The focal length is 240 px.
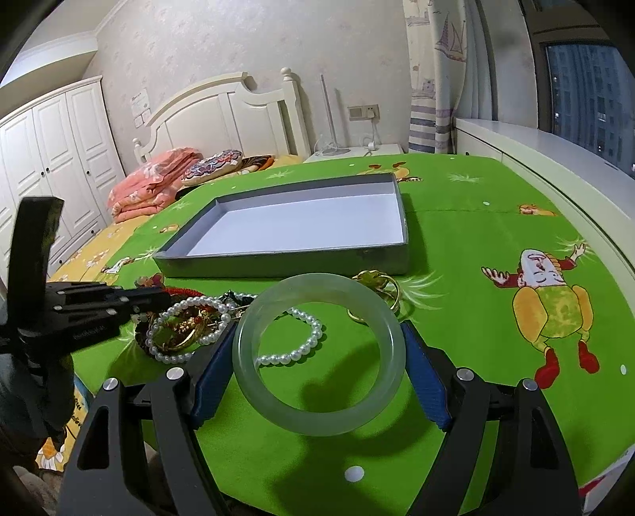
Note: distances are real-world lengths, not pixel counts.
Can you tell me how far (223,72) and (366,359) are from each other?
1.760 meters

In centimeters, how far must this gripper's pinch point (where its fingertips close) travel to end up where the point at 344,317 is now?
5.1

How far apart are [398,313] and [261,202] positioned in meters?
0.282

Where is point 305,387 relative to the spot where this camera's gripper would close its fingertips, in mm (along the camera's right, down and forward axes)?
(-10, 41, 9)

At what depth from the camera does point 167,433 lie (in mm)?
43

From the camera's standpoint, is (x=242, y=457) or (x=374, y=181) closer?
(x=242, y=457)

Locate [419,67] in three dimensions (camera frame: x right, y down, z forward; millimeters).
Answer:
(427, -830, 729)

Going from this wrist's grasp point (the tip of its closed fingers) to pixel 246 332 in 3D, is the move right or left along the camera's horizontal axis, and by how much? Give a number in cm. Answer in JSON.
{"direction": "left", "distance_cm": 3.2}

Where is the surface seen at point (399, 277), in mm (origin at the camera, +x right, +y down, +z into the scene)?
(67, 12, 197)

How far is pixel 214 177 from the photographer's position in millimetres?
1117

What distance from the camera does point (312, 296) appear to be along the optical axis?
113 millimetres

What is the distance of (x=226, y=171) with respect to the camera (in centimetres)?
113.2

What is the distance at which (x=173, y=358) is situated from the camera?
0.533ft

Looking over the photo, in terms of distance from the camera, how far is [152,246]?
371 mm

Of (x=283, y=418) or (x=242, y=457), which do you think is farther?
(x=242, y=457)

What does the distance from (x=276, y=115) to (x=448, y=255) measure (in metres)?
1.413

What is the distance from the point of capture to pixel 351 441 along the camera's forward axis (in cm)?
10.5

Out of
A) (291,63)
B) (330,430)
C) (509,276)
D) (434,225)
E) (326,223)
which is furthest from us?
(291,63)

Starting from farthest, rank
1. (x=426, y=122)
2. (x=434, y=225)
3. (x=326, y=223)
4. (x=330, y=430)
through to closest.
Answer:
(x=426, y=122), (x=326, y=223), (x=434, y=225), (x=330, y=430)

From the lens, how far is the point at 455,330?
0.144m

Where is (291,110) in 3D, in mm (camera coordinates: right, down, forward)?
(-160, -872, 1210)

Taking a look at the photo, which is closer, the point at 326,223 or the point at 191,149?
the point at 326,223

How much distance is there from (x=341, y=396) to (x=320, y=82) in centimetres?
147.4

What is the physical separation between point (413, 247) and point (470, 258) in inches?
2.25

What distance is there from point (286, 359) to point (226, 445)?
72 mm

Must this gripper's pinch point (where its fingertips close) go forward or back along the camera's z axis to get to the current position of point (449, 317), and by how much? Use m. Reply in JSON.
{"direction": "forward", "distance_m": 0.024}

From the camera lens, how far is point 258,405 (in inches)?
3.21
